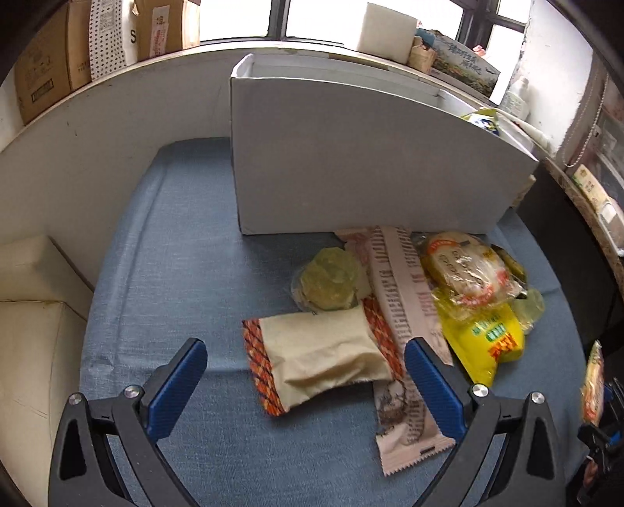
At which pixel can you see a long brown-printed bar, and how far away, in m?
[401,312], 0.136 m

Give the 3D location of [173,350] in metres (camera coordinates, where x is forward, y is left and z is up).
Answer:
(0.127, 0.084, -0.050)

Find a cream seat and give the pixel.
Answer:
(35, 332)

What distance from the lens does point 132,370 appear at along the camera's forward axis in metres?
0.113

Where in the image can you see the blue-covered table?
(176, 273)

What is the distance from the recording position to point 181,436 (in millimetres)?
98

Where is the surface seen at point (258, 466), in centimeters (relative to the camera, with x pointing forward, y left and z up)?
(9.7, 2.7, -10.8)

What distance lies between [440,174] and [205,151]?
26.7cm

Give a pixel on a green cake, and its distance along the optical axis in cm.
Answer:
(331, 281), 14.7 cm

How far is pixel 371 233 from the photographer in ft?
0.547

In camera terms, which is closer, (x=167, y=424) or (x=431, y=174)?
(x=167, y=424)

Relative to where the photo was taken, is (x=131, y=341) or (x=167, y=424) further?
(x=131, y=341)

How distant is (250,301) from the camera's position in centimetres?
15.4

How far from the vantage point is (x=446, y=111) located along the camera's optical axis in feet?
0.841

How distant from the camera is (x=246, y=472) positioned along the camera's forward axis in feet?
0.308

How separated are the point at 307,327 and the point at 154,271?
0.403 feet

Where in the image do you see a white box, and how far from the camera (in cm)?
(370, 168), 14.7 cm

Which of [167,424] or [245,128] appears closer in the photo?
[167,424]

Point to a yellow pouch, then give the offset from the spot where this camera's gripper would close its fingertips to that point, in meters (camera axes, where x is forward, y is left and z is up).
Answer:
(487, 339), offset (0.000, -0.128, -0.015)

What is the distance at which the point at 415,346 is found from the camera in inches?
3.83

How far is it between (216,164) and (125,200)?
0.766ft

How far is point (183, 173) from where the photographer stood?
0.228 meters

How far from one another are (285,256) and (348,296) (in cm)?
5.8
